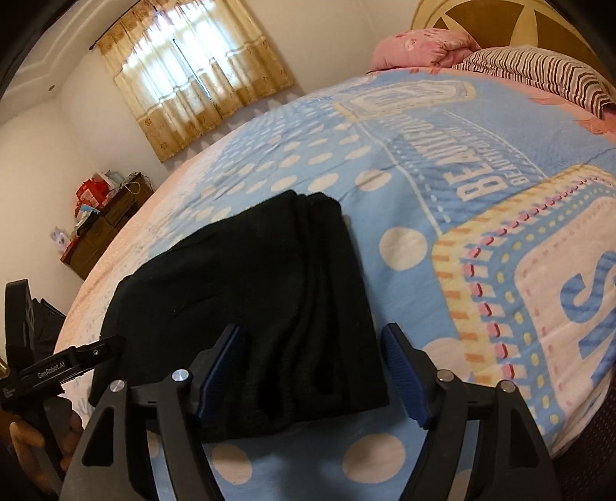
Which one is more in the foreground, pixel (344, 369) or pixel (432, 392)?
Pixel (432, 392)

Which one is more in the foreground, pixel (127, 133) or pixel (192, 336)?
Pixel (192, 336)

Which one is more in the foreground, pixel (473, 291) or pixel (395, 435)?
Pixel (395, 435)

From where this photo was taken, how far away is pixel (388, 376)?
0.098 m

